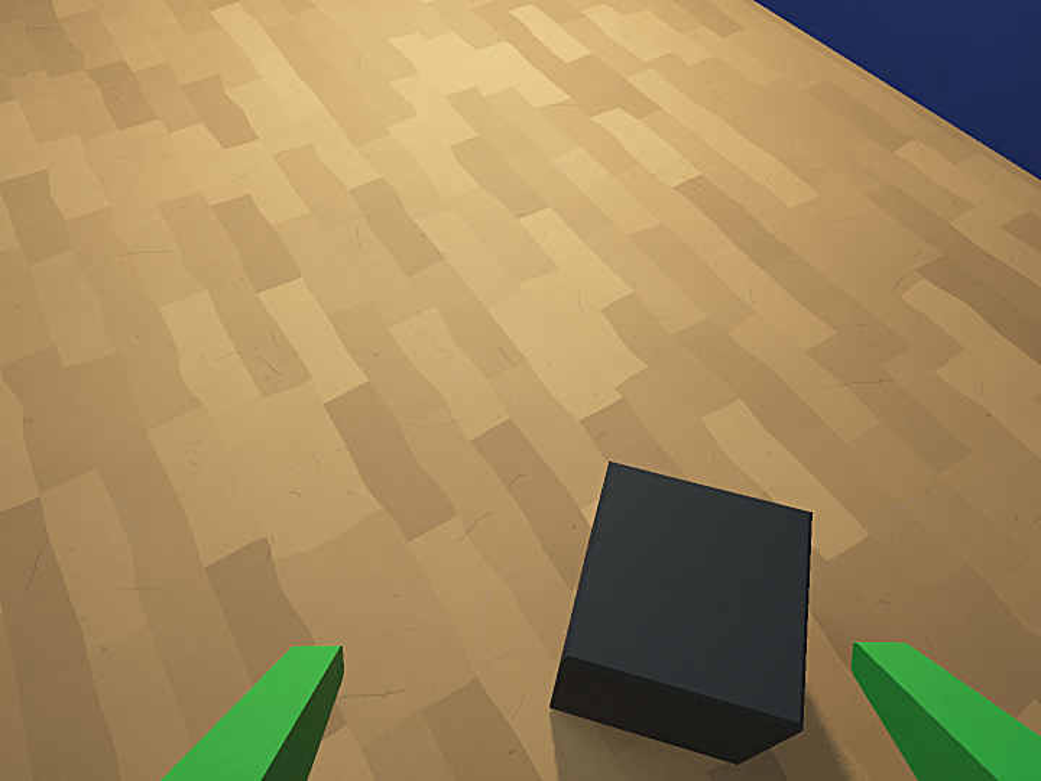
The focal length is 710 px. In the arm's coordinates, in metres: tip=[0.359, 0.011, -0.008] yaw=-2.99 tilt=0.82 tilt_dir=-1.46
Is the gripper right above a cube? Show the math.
Cube: pixel (690, 616)
Spot straight below the gripper: (559, 746)
Gap right in the picture ~ 0.025 m
Gap up in the picture ~ 0.018 m
Picture right, in the arm's axes = (cos(yaw), sin(yaw)) = (cos(-2.99), sin(-2.99)) = (-0.989, -0.151)
Picture up, in the arm's axes = (-sin(yaw), cos(yaw)) = (0.151, -0.989)
Move = gap right * picture right + gap up * picture up = 0.025 * (-0.989, -0.151) + 0.018 * (0.151, -0.989) = (-0.022, -0.022) m
New position = tip + move = (0.359, 0.011) + (-0.022, -0.022) = (0.337, -0.011) m
Length of the move = sqrt((-0.022)**2 + (-0.022)**2) = 0.031 m
Lined up (within 0.02 m)? 0.031 >= 0.02, so no
